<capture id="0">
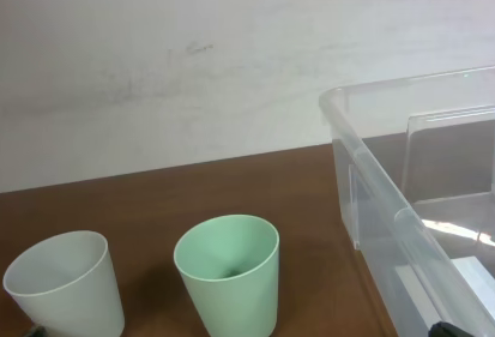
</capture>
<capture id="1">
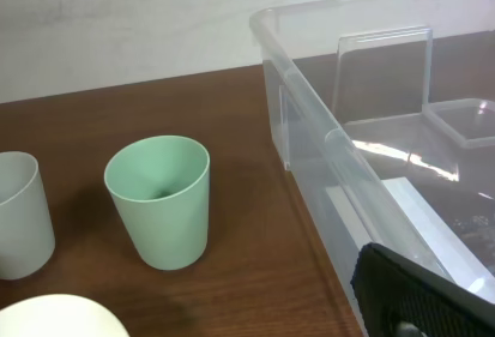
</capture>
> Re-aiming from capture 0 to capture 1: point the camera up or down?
down
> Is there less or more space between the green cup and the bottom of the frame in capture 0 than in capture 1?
less
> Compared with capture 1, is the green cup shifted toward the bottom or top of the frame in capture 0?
bottom
